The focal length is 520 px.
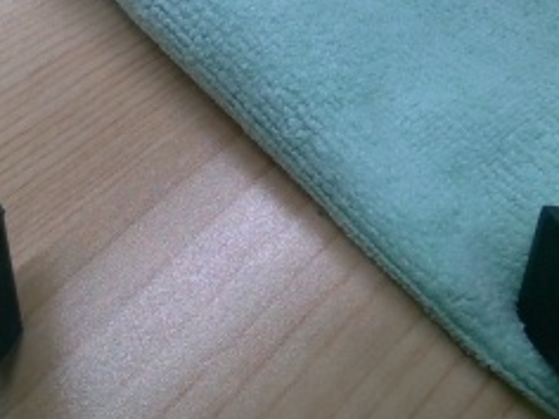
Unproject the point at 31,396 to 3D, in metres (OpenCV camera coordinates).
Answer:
(-0.043, 0.033, 0.085)

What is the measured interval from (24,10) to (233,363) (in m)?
0.099

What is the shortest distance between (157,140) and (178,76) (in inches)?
0.71

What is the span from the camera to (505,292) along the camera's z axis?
9.1 cm

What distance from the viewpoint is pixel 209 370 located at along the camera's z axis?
0.091m

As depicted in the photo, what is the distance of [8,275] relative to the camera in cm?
7.6

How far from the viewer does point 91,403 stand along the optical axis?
8.6 centimetres

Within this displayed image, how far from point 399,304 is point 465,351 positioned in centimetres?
1.4

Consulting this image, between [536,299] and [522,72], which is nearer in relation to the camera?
[536,299]

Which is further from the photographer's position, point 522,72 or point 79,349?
point 522,72

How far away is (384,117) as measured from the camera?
10.1 centimetres

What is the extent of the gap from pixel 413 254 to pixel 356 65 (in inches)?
1.57

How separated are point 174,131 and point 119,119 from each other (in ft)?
0.041

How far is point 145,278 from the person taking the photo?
0.097m

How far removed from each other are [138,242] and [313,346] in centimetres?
3.9

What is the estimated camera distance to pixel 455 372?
0.313 ft

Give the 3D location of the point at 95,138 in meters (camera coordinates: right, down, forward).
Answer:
(-0.040, -0.015, 0.109)

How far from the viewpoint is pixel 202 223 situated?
4.05 inches

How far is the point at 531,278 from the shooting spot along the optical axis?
3.42 inches

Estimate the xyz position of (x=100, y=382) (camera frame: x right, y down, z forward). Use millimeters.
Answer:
(-32, 31, 87)
